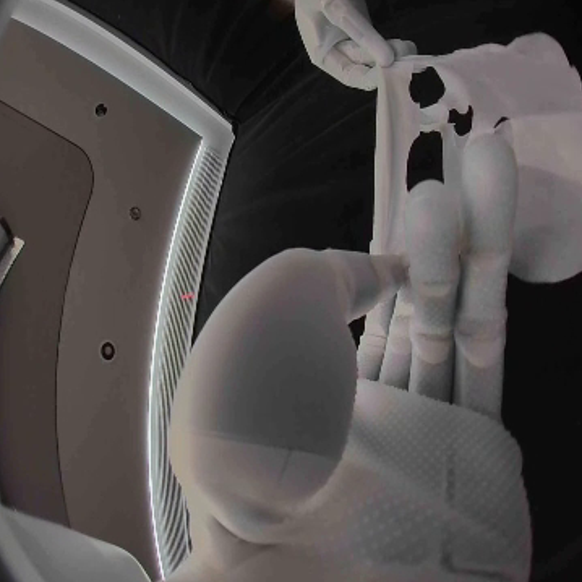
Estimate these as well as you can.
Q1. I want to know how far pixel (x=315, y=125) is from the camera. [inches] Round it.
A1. 32 inches

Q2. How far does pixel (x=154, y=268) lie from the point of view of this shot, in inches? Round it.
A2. 45 inches

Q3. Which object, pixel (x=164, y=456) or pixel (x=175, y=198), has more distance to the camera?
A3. Pixel (x=175, y=198)

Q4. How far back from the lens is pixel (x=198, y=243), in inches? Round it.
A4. 52 inches

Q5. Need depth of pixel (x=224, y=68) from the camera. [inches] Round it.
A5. 44 inches

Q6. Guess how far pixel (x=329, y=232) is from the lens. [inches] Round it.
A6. 26 inches

